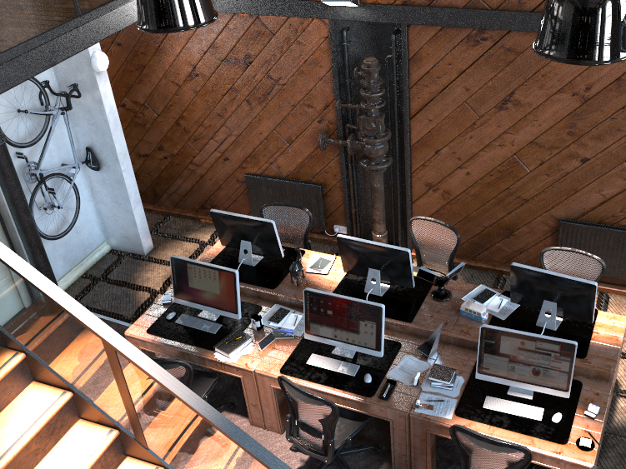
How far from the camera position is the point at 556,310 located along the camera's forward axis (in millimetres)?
6100

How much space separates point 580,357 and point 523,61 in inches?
110

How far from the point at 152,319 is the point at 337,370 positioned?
6.22 feet

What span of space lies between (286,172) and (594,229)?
3517mm

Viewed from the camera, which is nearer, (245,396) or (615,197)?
(245,396)

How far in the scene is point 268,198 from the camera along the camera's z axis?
8.95 meters

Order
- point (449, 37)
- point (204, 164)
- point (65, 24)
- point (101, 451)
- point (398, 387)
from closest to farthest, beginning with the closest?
1. point (101, 451)
2. point (398, 387)
3. point (65, 24)
4. point (449, 37)
5. point (204, 164)

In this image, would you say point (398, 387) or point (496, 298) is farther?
point (496, 298)

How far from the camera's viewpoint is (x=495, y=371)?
5.59 metres

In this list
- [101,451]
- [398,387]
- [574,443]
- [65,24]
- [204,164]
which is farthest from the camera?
[204,164]

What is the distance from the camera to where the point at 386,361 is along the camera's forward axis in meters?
6.07

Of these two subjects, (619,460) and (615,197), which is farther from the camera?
(615,197)

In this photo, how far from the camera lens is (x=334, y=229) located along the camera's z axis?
882cm

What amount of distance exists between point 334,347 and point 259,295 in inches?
40.6

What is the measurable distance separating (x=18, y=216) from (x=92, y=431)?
384 centimetres

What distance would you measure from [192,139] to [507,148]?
3826 millimetres

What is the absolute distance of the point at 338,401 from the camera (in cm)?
588

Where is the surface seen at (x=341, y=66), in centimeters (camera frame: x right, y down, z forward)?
(30, -174, 771)

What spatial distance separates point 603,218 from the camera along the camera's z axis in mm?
7319

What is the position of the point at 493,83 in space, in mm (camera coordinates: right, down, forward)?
(1738, -1448, 7065)

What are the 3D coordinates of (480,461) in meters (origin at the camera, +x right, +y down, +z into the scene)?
(1.18, 1.60, 5.10)

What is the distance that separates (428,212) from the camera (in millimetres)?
8184

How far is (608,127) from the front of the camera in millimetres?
6810
